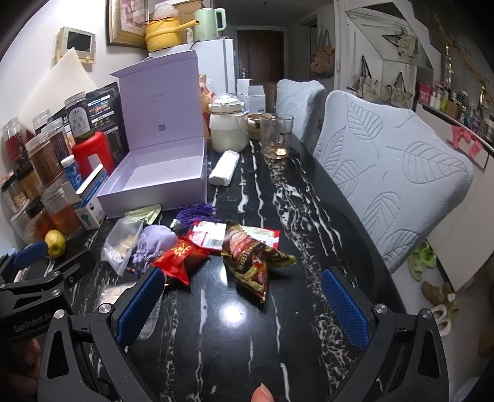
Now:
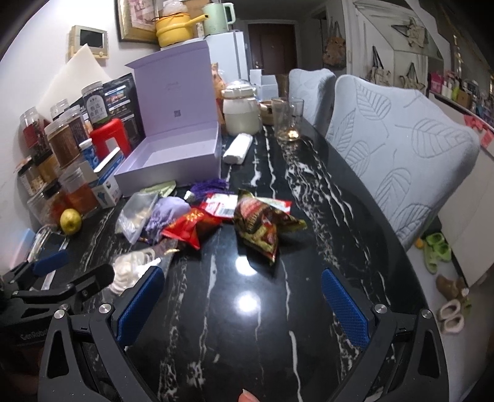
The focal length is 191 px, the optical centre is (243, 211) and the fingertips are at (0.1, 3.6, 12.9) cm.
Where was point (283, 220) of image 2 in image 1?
[273, 257]
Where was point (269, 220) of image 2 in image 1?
[259, 258]
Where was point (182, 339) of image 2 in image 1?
[179, 373]
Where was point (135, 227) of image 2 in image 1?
[121, 257]
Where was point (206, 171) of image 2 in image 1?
[191, 195]
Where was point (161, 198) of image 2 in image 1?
[147, 227]
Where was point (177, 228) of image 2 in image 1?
[165, 262]
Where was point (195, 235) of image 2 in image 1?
[184, 270]
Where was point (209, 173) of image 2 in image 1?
[195, 196]
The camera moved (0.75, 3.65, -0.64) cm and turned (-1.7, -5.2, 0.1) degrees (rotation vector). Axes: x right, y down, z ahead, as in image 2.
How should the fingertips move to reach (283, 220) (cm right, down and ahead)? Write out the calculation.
In image 1: (273, 257)
Lens distortion: small
Corrected for the turn = (273, 257) rotated by (1.7, 5.2, -0.1) degrees = (291, 252)
Shift in y = 252 - 220 = 32 px
Pixels from centre = 252 - 211 = 41 px
Depth = (focal length × move down - pixels from centre × move ahead) / shift = (191 × 3.65 - 41 × (-0.64)) / 32 = (697.15 - (-26.24)) / 32 = 723.39 / 32 = 22.6 cm
Right of the camera ≈ 4.8 cm
Down from the camera ≈ 1.2 cm
Offset = (right, down, depth) - fingertips = (4.8, 1.2, 22.6) - (0.1, 3.6, 12.9) = (4.7, -2.4, 9.7) cm
Between the fingers? no
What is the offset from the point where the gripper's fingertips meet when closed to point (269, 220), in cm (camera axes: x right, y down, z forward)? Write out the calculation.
In image 1: (259, 258)
Lens distortion: small
Corrected for the turn = (259, 258) rotated by (1.7, 5.2, -0.1) degrees = (277, 253)
Shift in y = 253 - 220 = 33 px
Pixels from centre = 253 - 211 = 42 px
Depth = (focal length × move down - pixels from centre × move ahead) / shift = (191 × 3.65 - 42 × (-0.64)) / 33 = (697.15 - (-26.88)) / 33 = 724.03 / 33 = 21.9 cm
Right of the camera = (x - centre x) × depth / focal length = (269 - 243) × 21.9 / 191 = 3.0 cm
Down from the camera = (y - centre y) × depth / focal length = (220 - 211) × 21.9 / 191 = 1.0 cm
Offset = (right, down, depth) - fingertips = (3.0, 1.0, 21.9) - (0.1, 3.6, 12.9) = (2.9, -2.6, 9.0) cm
Between the fingers? no
